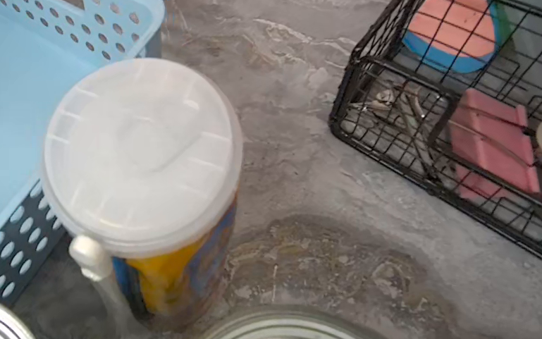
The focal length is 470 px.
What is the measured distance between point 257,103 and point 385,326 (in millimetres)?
143

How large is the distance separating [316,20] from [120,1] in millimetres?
153

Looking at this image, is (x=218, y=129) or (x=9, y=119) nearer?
(x=218, y=129)

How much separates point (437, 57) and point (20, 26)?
0.292 metres

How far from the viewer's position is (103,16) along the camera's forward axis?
0.920 feet

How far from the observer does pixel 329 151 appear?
0.321 m

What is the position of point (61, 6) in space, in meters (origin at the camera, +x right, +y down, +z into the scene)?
(-0.138, -0.104, 0.295)

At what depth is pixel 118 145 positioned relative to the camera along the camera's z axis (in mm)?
147

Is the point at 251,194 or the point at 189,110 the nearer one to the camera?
the point at 189,110

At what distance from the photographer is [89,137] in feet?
0.480

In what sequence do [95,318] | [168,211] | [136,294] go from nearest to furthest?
[168,211], [136,294], [95,318]

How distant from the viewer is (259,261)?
0.286m

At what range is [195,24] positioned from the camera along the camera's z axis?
0.358 meters

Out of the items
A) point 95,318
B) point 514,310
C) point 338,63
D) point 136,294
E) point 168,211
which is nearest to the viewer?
point 168,211

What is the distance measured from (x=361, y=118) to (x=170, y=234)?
21.3cm

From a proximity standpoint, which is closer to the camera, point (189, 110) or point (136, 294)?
point (189, 110)

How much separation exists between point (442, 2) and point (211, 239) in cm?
21.1

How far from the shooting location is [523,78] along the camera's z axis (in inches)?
12.05

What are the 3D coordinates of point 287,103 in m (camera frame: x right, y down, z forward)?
(0.008, -0.041, 0.334)

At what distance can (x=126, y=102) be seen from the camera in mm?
154

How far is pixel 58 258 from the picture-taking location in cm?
27.0

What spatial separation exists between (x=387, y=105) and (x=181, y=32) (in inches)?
5.83

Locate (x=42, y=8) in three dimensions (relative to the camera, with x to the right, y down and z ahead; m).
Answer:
(-0.160, -0.110, 0.309)
